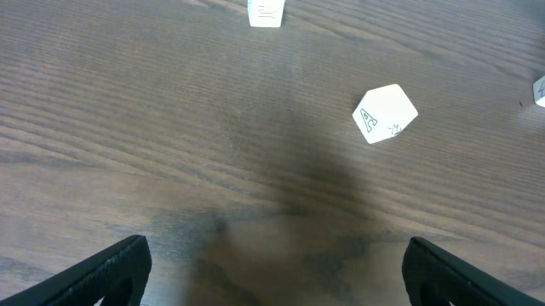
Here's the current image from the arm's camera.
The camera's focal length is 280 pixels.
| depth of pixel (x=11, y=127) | 18.5 centimetres |
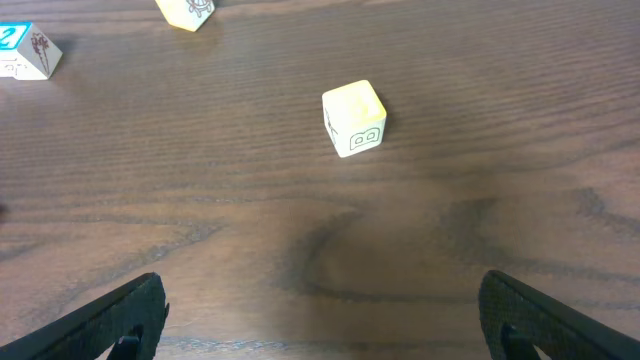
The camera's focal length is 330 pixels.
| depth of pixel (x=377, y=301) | 16.9 centimetres |
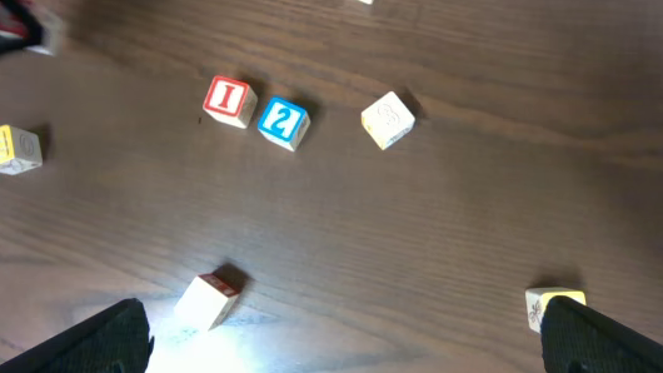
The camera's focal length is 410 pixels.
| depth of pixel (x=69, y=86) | 36.8 centimetres |
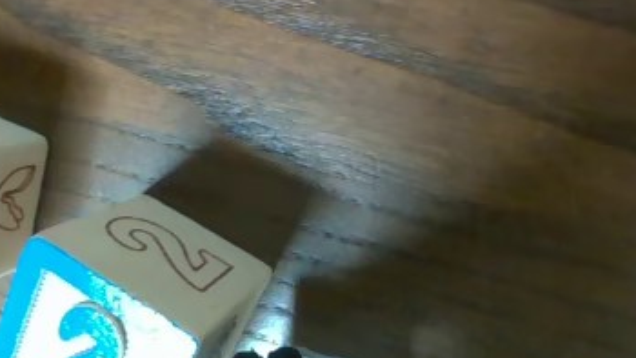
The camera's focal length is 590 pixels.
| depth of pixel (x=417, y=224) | 9.6 centimetres |
